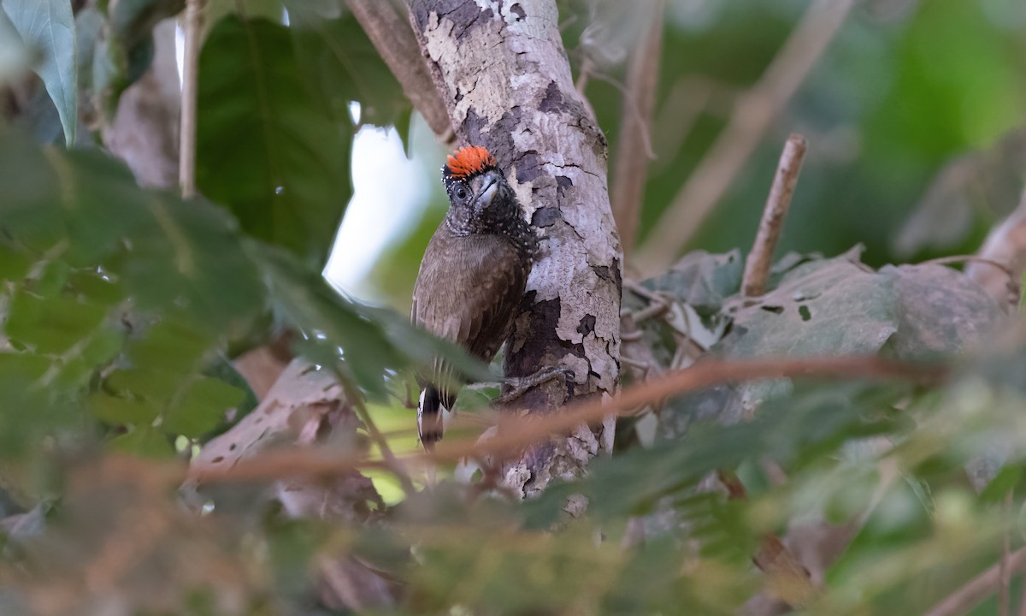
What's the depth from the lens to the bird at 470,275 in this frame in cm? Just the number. 44.1
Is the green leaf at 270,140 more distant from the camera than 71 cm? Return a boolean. False
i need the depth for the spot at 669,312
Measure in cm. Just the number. 43.8
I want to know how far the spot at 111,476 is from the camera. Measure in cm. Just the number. 23.8
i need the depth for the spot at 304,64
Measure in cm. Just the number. 48.2
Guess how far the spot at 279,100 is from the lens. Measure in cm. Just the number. 48.8
